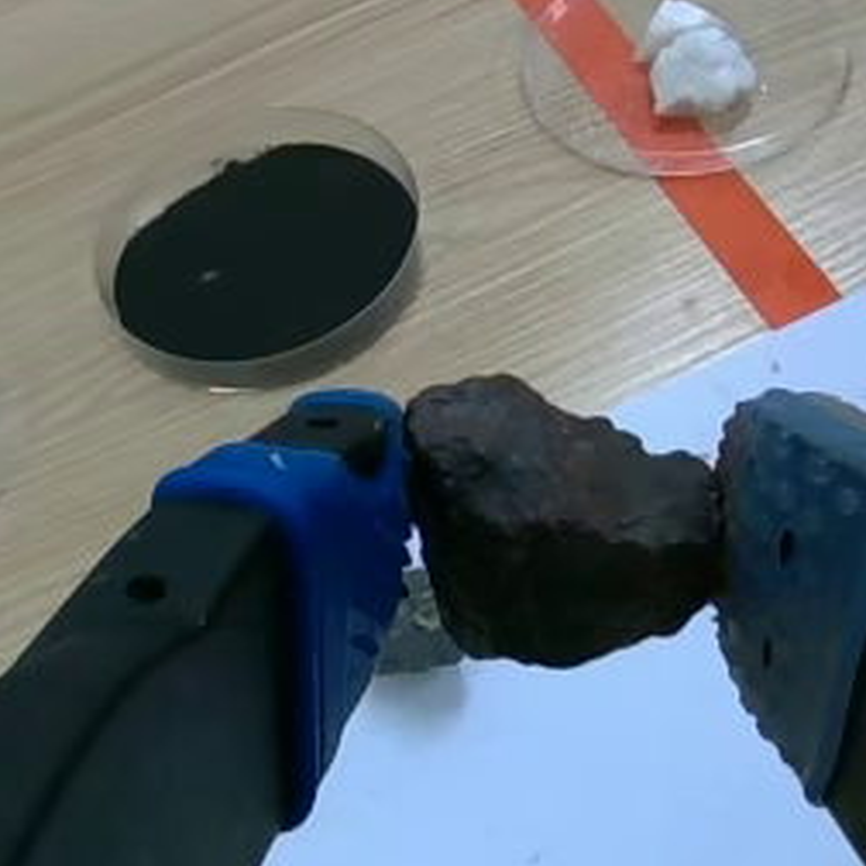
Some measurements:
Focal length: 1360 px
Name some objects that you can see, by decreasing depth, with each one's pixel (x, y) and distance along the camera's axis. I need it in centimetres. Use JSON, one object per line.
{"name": "clear petri dish", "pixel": [283, 245], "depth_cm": 36.7}
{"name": "black powder", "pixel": [283, 245], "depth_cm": 36.7}
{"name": "white cotton piece", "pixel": [702, 73], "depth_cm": 36.3}
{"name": "small dark gray rock", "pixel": [417, 640], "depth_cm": 28.6}
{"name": "blue plastic object", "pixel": [348, 530], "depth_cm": 13.0}

